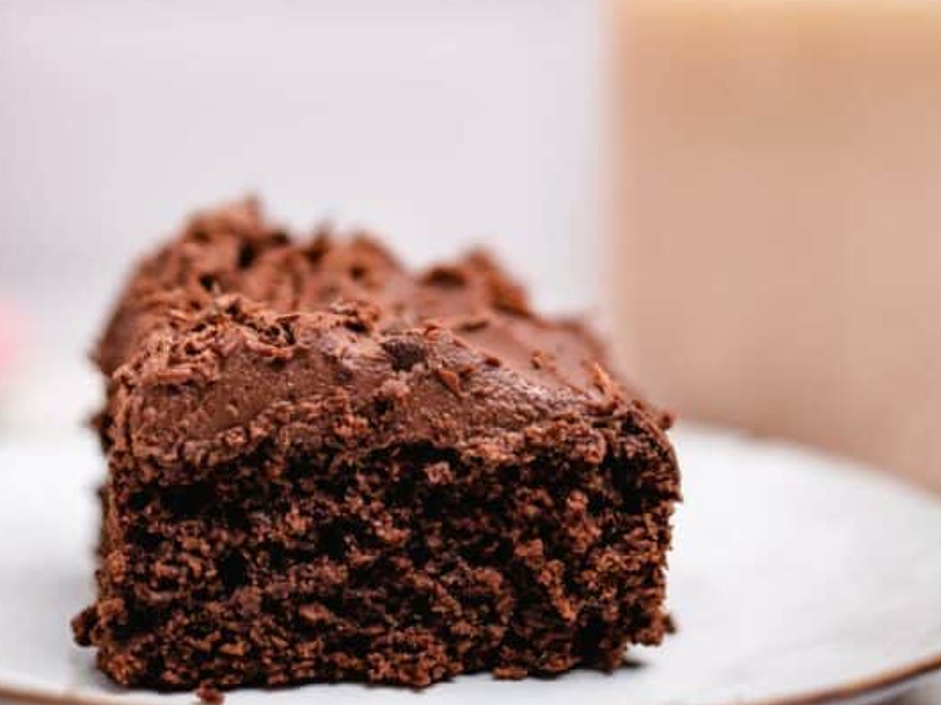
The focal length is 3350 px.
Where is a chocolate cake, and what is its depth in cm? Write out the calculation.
Position in the image: (364, 473)
Endpoints: (102, 425), (670, 528)
Size in the image = √((670 − 102)² + (528 − 425)²) = 577 px
True size ≈ 6.6 cm
Depth = focal length × true size / size in the image = 3350 × 6.6 / 577 = 38.3 cm
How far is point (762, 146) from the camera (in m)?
0.483
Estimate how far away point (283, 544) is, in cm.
38.2
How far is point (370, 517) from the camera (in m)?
0.383
